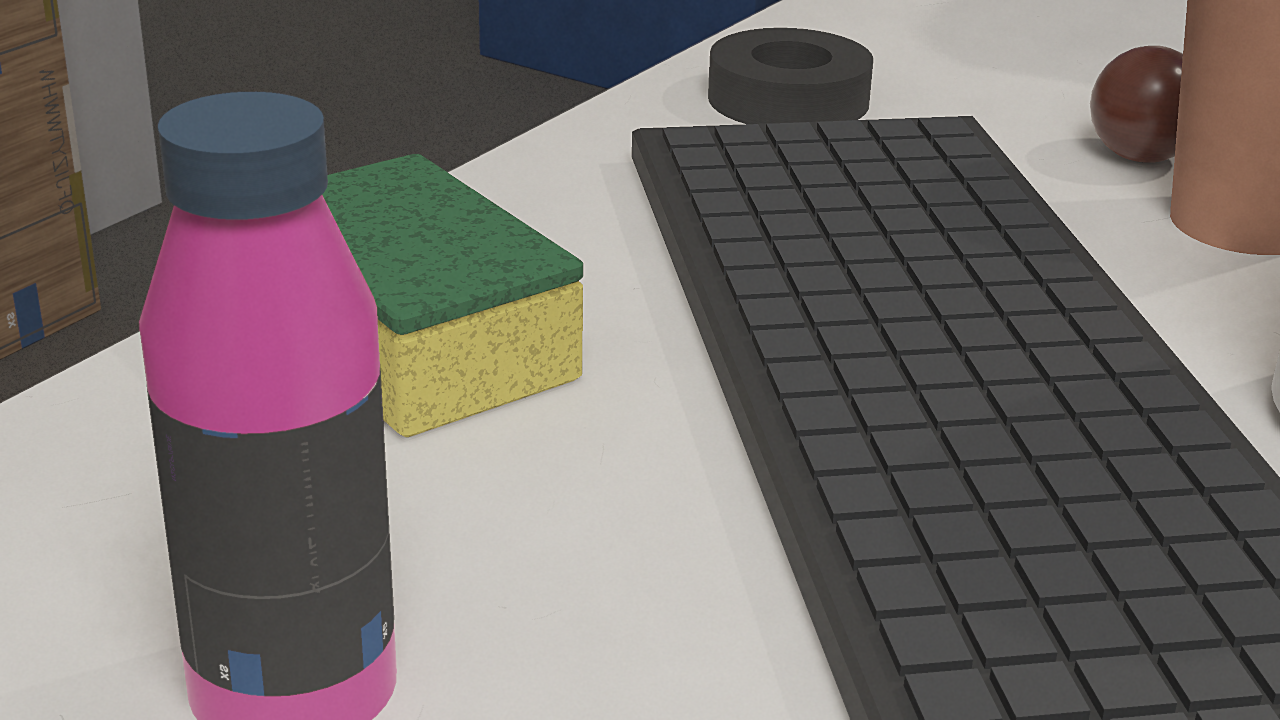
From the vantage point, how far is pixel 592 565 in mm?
433

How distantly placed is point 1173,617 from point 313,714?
7.45 inches

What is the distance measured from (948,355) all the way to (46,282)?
182.8cm

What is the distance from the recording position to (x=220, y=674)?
366 millimetres

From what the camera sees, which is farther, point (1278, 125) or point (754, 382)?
point (1278, 125)

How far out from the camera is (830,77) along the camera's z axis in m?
0.677

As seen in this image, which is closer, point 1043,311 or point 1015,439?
point 1015,439

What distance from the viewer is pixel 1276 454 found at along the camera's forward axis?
48.5cm

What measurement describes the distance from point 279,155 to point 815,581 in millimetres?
165

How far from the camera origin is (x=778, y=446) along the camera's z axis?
0.457 meters

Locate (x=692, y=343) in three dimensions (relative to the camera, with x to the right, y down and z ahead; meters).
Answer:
(0.016, -0.005, 0.532)

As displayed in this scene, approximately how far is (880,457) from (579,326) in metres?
0.099

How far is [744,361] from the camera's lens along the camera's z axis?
49.5 centimetres

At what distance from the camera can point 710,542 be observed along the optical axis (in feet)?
1.453

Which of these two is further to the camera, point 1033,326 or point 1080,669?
point 1033,326

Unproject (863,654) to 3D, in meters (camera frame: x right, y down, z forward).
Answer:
(0.049, 0.064, 0.384)

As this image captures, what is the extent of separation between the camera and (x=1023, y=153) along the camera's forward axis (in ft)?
2.183
